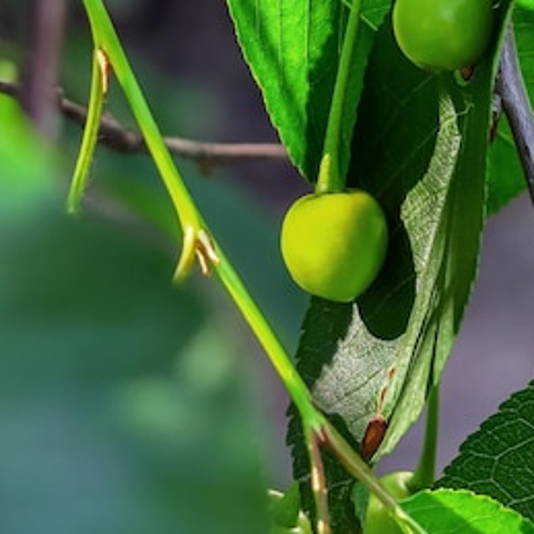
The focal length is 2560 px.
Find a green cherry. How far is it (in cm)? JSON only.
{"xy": [335, 244], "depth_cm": 26.2}
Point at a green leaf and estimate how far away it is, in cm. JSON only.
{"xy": [421, 217], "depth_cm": 26.7}
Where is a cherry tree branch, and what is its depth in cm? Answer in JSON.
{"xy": [510, 73], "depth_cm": 27.7}
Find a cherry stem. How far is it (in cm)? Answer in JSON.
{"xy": [353, 19], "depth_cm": 26.4}
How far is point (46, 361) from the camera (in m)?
0.19
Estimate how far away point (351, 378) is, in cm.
27.5
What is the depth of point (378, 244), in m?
0.27
